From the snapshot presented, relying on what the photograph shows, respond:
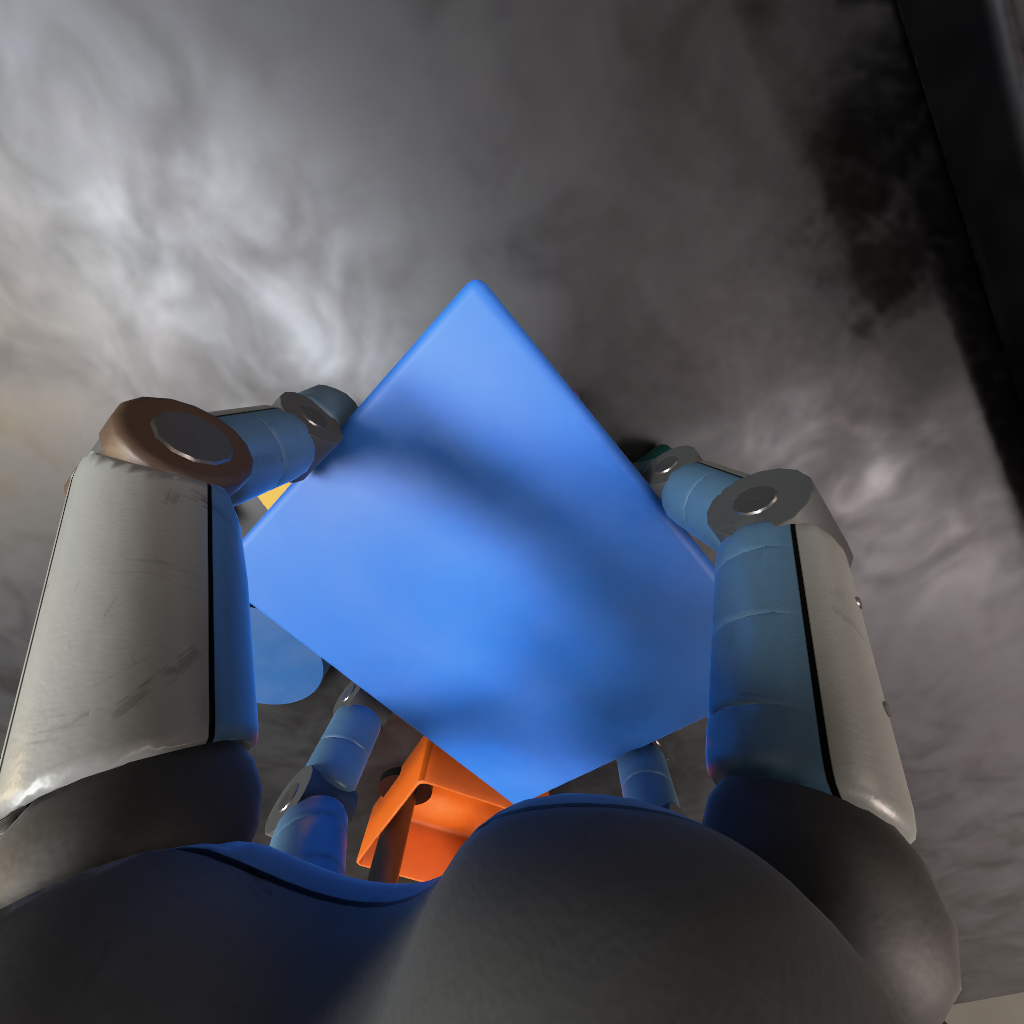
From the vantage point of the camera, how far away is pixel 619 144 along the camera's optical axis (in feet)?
0.595

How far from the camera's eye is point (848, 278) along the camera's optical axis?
0.204 m

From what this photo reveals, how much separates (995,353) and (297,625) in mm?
410

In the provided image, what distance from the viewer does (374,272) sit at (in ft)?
0.677

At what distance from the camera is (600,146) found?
18.2 cm

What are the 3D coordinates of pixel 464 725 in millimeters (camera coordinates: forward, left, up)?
(163, 21, -96)

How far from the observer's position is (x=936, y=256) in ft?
0.653

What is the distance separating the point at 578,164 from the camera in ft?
0.607

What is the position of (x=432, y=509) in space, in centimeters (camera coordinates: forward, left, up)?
(12.3, 2.7, 0.1)

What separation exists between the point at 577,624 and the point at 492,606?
33mm

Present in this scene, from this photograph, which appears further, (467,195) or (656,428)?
(656,428)

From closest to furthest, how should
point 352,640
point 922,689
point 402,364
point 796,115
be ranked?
point 402,364 < point 352,640 < point 796,115 < point 922,689

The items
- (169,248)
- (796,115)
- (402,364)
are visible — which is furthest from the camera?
(169,248)

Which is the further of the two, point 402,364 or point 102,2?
point 102,2

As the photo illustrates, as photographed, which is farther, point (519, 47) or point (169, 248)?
point (169, 248)

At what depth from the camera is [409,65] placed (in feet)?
0.560

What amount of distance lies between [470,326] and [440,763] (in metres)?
0.380

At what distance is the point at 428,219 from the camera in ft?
0.642

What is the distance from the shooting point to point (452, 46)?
16.8 cm

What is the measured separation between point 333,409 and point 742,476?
123 mm

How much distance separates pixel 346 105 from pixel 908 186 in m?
0.285

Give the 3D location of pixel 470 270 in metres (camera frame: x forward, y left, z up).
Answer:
(0.205, 0.023, 0.136)

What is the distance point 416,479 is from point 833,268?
0.844 ft
